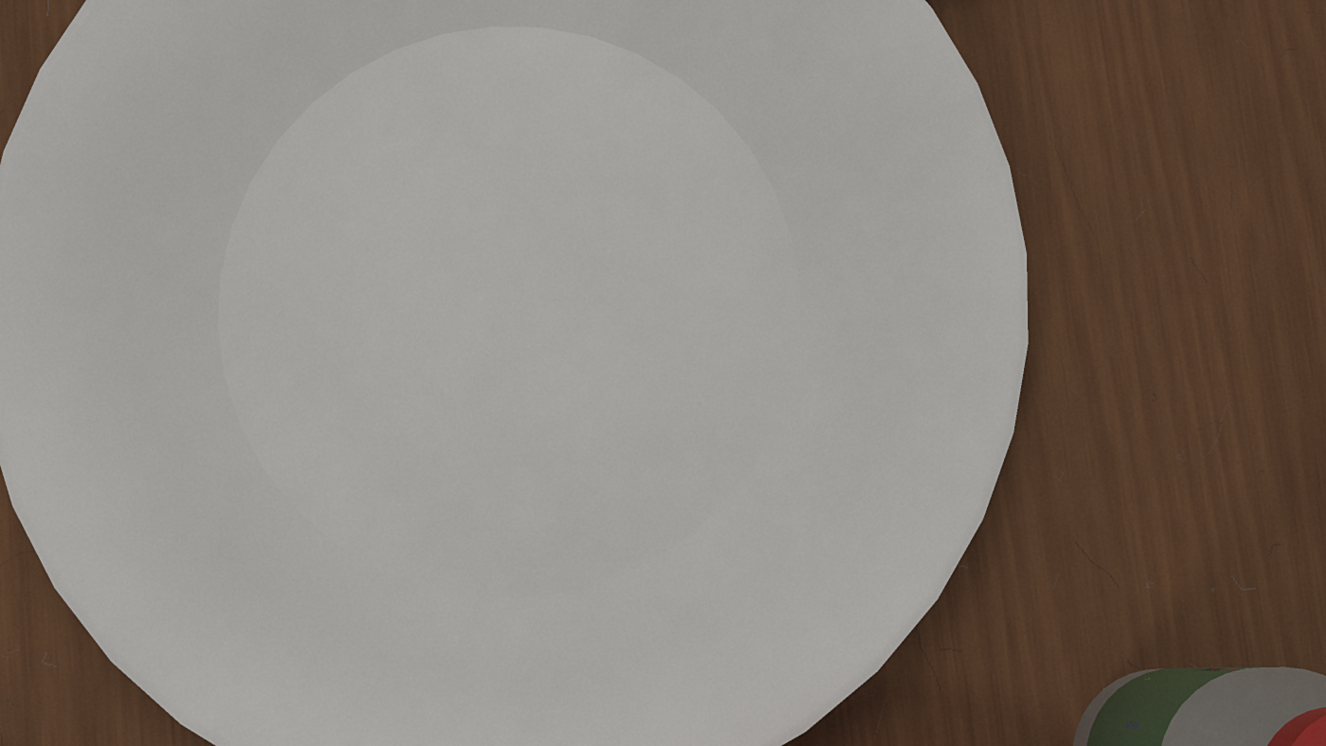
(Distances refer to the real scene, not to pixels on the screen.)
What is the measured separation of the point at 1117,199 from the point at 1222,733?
16.9cm

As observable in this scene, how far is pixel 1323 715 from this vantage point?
0.35 m

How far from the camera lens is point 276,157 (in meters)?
0.50

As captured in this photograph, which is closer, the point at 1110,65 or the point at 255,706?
the point at 255,706

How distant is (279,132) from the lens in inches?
19.69

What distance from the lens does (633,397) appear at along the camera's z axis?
1.612ft

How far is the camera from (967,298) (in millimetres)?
481

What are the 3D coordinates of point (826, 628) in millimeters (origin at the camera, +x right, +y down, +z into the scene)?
(39, 61, 469)

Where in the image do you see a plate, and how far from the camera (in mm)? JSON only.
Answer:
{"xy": [505, 358], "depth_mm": 492}

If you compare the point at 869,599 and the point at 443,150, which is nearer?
the point at 869,599

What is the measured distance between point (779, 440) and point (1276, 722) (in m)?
0.15

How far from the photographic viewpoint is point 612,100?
0.50 metres

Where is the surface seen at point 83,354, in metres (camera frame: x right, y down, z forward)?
(-0.141, -0.005, 0.480)

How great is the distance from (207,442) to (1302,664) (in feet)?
0.91

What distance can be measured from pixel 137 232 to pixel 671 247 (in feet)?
0.44

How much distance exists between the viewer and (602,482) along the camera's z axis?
0.49 metres

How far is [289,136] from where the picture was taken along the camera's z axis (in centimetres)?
50.0
